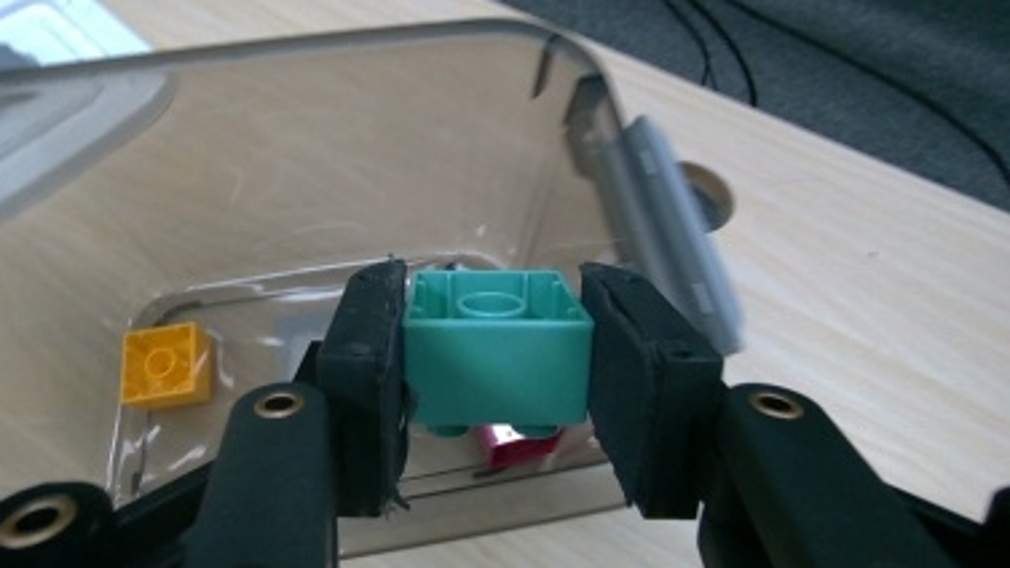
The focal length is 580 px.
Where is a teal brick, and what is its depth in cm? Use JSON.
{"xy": [494, 368], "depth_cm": 9.0}
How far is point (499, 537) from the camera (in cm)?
24.3
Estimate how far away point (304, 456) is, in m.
0.060
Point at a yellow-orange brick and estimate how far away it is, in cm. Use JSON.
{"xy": [164, 363], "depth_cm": 26.0}
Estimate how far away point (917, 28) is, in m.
1.304
